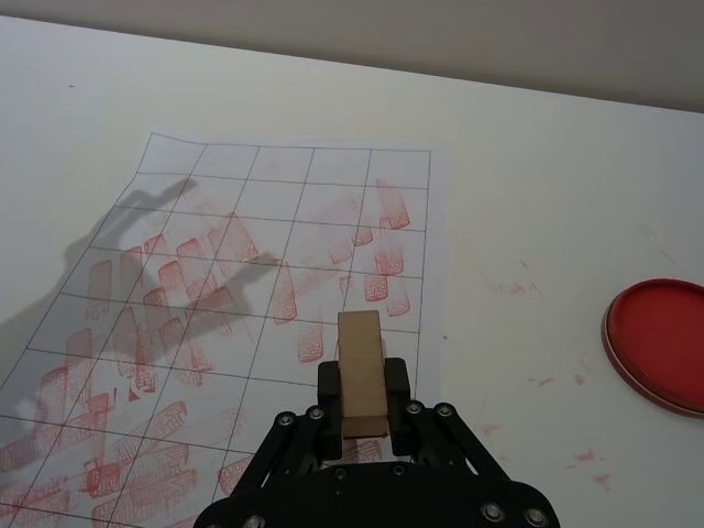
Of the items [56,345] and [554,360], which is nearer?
[554,360]

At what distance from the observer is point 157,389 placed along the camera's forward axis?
0.685ft

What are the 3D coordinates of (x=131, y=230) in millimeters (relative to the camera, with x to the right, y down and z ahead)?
(-131, -20, 256)

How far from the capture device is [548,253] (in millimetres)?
224

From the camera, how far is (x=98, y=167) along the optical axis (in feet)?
0.917

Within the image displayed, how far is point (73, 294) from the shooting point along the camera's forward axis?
0.238m

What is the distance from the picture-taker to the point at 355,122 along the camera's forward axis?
0.279m

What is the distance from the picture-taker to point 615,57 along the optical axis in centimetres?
28.3

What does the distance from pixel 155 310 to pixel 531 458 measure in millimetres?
195

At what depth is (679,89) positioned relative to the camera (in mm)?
283

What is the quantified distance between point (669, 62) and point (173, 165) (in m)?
0.323

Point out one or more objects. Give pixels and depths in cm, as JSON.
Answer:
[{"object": "white table", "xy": [527, 165], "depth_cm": 25.0}, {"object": "stamp", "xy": [363, 369], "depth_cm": 16.6}]

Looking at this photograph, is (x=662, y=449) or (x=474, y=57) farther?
(x=474, y=57)

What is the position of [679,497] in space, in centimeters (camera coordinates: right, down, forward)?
(12.9, 9.2, 17.0)

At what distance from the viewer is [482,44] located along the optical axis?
30.9 centimetres

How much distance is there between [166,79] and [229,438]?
0.256 meters

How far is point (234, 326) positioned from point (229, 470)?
0.223 feet

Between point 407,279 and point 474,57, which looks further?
point 474,57
